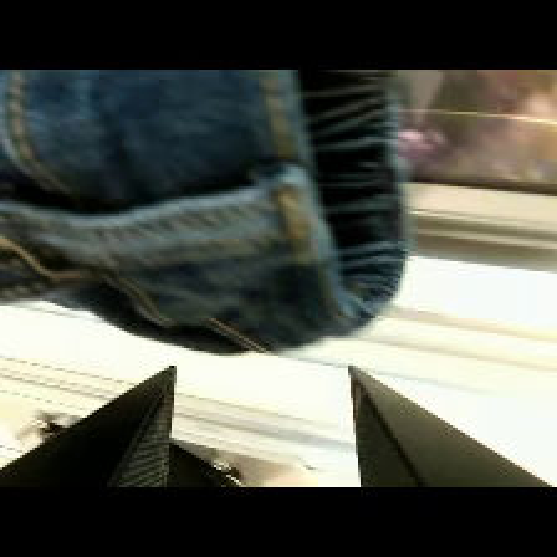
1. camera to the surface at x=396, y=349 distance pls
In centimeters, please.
around 22.9 cm
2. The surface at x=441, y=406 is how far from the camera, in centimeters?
around 24.8 cm
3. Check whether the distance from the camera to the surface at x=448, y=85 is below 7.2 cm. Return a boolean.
false
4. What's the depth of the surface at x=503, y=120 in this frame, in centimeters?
around 15.0 cm
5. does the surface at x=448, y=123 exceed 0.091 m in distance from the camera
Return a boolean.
true
